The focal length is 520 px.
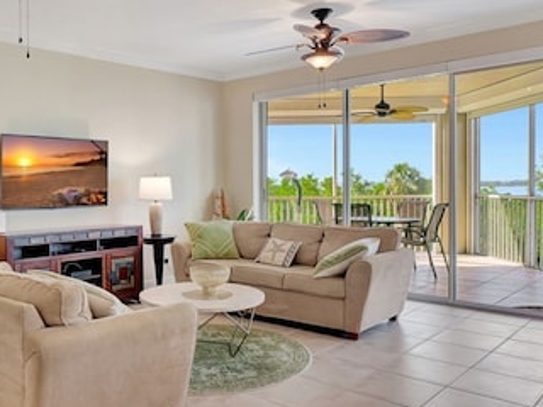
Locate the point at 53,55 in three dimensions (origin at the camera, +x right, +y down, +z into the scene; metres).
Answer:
(-2.34, -1.59, 5.27)

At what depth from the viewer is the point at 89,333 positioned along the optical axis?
2217mm

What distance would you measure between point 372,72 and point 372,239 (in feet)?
7.58

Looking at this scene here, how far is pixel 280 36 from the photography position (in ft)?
18.2

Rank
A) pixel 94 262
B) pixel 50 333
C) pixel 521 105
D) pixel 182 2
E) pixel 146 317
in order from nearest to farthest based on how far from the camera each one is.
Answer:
pixel 50 333 < pixel 146 317 < pixel 182 2 < pixel 94 262 < pixel 521 105

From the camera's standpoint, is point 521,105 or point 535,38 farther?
point 521,105

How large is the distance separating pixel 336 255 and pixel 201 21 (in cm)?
246

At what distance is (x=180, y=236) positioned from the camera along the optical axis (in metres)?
6.85

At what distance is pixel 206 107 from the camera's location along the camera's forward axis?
7.24 m

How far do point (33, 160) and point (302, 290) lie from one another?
2.94 metres

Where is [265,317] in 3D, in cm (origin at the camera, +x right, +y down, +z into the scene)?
(-8, 106, 495)

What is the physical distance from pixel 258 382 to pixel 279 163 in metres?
4.65

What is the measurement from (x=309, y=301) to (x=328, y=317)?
21cm

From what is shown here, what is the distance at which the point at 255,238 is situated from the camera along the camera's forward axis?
223 inches

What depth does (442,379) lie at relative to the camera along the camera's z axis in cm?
364

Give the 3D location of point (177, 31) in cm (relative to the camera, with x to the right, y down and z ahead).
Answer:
(-96, -173, 513)

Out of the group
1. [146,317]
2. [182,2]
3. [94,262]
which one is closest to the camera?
[146,317]

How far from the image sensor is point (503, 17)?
208 inches

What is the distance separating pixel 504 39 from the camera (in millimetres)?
5420

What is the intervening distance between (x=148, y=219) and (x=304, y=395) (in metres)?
3.64

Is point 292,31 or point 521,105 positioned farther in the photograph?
point 521,105

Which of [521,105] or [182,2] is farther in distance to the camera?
[521,105]

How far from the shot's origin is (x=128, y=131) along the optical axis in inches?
240
